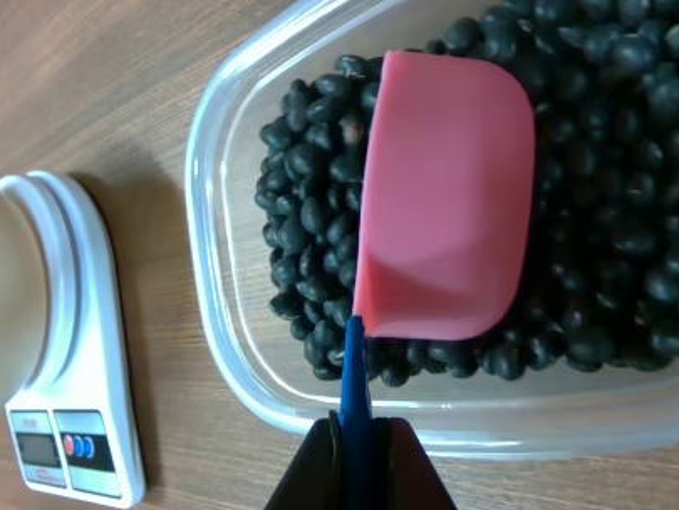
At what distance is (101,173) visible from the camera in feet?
1.188

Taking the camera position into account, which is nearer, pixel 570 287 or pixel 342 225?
pixel 570 287

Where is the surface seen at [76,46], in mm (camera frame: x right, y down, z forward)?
(-180, -143, 377)

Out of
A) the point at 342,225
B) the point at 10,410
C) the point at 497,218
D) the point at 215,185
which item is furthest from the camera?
the point at 10,410

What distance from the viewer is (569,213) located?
0.127 meters

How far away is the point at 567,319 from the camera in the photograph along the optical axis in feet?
0.413

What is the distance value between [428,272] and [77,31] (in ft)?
1.175

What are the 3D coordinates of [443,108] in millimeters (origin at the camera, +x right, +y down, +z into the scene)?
(23, -33, 120)

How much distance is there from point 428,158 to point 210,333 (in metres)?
0.095

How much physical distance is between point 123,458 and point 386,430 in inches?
11.38

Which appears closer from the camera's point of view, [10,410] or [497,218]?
[497,218]

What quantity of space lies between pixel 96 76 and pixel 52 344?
174 mm

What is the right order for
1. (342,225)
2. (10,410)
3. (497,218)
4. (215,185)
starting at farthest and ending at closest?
1. (10,410)
2. (215,185)
3. (342,225)
4. (497,218)

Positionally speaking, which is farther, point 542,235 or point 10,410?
point 10,410

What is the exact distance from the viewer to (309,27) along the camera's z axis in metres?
0.147

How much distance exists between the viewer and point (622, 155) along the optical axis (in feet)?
0.406

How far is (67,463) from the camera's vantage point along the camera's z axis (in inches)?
14.51

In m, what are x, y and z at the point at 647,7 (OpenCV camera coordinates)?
(0.070, -0.056, 0.118)

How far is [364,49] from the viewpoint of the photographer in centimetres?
15.3

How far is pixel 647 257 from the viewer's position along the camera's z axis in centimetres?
11.9

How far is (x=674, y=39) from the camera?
11.5cm

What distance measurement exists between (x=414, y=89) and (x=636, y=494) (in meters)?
0.142

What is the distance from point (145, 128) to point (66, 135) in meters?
0.100
